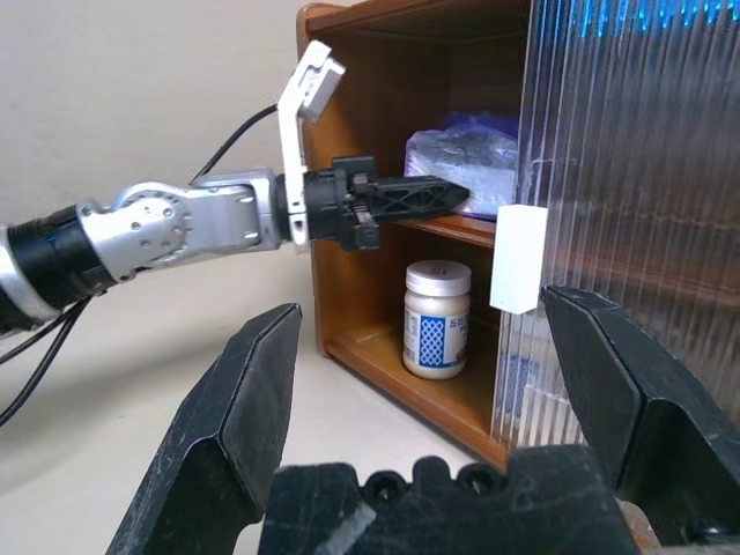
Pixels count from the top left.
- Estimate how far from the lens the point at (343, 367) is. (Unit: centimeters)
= 45.4
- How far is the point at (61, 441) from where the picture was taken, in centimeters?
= 33.2
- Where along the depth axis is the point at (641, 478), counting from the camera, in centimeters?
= 7.2
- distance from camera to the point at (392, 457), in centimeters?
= 33.3
